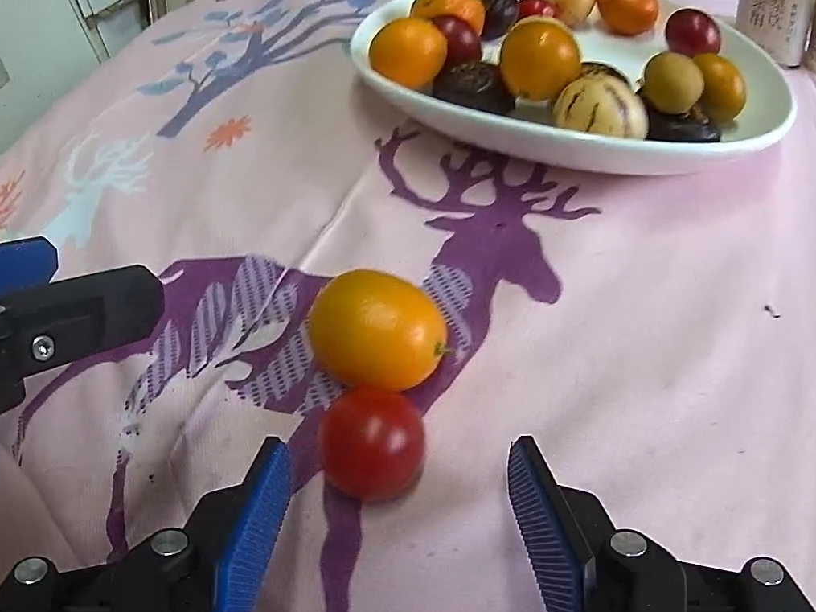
> will need to grip the red tomato at pixel <369, 433>, how wide is it
Somewhere near 0.028 meters.
> How far from the white plate at pixel <620, 160> is the red tomato at pixel <369, 433>?
approx 0.137 meters
> Nearer to camera: the orange at pixel <379, 330>, or the white plate at pixel <620, 160>?
The orange is in front.
> please estimate depth for the red tomato at pixel <369, 433>
That's 0.124 meters.
